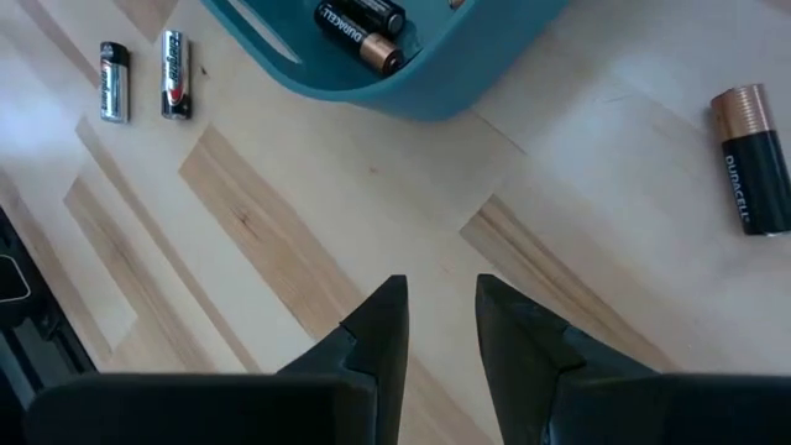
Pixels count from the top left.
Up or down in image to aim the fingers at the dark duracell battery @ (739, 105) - Up.
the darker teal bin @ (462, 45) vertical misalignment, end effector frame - 2.5 inches up.
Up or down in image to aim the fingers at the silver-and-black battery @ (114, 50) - Up.
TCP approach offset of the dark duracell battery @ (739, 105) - 1.6 inches.
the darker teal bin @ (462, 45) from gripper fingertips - 2.7 inches.
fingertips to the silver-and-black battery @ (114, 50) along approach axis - 7.0 inches.
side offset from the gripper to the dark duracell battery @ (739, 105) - 4.0 inches to the right.
